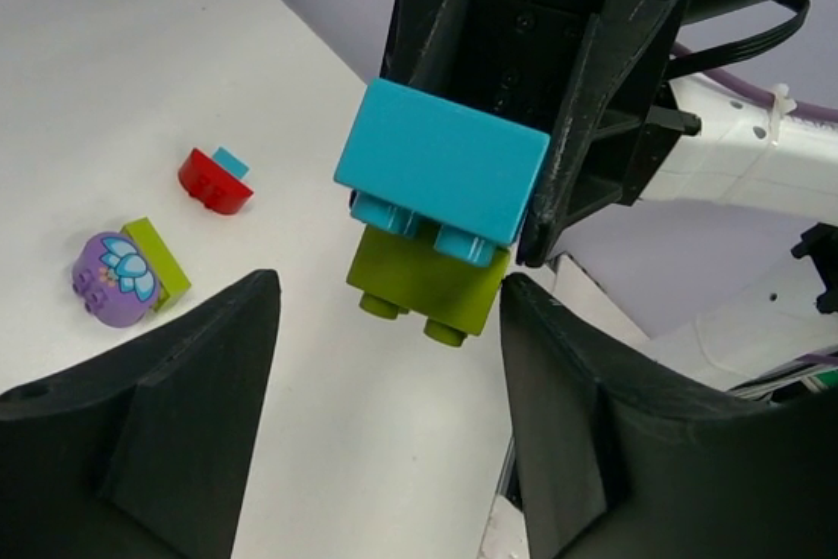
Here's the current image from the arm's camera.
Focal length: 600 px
**Hey, how wide's the teal brick at (445, 164)?**
3.0 centimeters

**For this image, determine the depth of the teal brick at (445, 164).**
9.3 centimeters

**Report the depth value at the lime brick at (428, 283).**
12.2 centimeters

